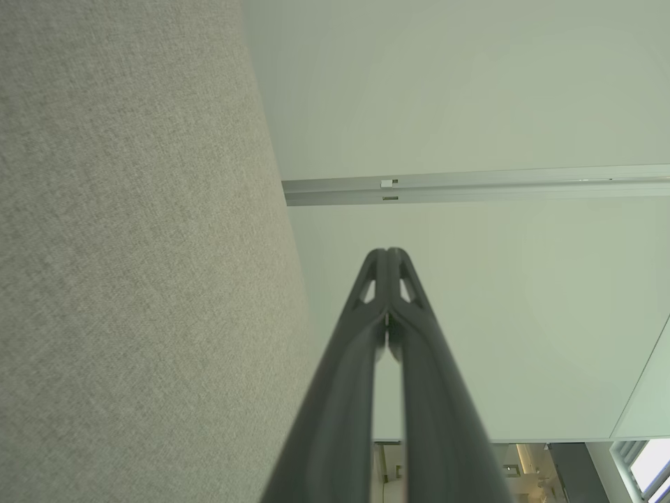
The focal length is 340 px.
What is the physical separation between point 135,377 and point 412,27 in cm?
61.1

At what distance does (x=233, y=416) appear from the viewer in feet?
0.914

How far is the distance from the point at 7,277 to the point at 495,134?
67.5 cm

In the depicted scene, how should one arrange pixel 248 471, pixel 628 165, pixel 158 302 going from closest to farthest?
pixel 158 302, pixel 248 471, pixel 628 165

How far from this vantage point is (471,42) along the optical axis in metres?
0.542

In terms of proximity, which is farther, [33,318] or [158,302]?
[158,302]

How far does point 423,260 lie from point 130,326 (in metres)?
0.680

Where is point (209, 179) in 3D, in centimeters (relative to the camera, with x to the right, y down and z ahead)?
(-8.9, -5.1, 25.5)

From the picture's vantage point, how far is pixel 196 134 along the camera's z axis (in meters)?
0.242

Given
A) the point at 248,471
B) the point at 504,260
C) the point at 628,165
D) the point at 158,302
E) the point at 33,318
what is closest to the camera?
the point at 33,318

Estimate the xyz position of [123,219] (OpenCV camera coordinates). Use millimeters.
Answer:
(-104, -16, 182)

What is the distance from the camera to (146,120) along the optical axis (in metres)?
0.196

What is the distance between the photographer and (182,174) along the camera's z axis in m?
0.226

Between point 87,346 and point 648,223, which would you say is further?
point 648,223

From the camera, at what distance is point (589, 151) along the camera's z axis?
592 mm

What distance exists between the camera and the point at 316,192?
74.7 centimetres

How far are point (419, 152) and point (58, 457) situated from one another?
25.05 inches

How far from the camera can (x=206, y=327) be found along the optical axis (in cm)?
24.8

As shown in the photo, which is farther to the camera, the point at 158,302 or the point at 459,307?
the point at 459,307

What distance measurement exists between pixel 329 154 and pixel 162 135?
0.501 meters

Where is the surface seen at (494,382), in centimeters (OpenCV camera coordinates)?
(48.0, 39.6, 98.7)

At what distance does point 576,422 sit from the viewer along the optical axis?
103.9 cm

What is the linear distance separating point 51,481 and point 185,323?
0.318 ft
